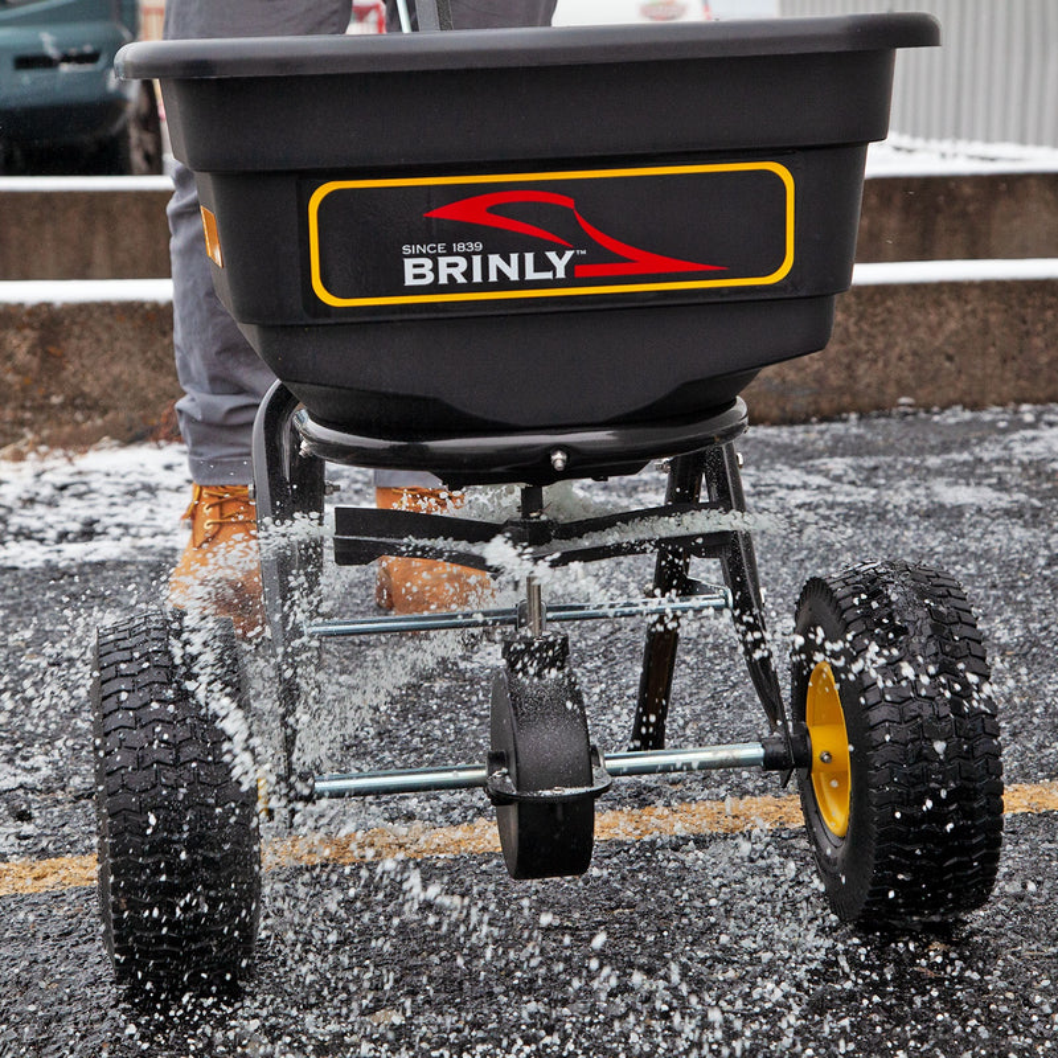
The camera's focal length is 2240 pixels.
the brown work boot at pixel <221, 558> aperture needed	9 centimeters
width of the brinly broadcast spreader at pixel <538, 369> in scene	68 centimeters
the yellow bordered decal at pixel <550, 177> size along longest axis	38 centimeters
the black caster tire at pixel <172, 807> length estimate	32 centimeters
